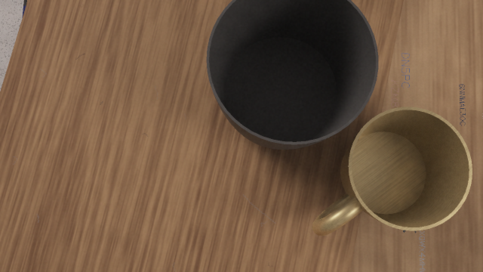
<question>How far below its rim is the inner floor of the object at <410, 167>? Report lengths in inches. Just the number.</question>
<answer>2</answer>
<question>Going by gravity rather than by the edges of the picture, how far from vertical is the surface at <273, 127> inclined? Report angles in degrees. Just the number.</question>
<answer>90</answer>
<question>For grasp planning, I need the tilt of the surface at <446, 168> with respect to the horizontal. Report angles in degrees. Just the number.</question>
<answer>83</answer>
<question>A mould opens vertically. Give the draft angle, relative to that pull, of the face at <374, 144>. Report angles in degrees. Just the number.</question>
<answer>90</answer>
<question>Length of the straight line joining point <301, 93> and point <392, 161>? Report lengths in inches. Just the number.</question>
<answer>3</answer>
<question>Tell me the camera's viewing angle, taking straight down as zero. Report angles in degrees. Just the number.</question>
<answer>7</answer>
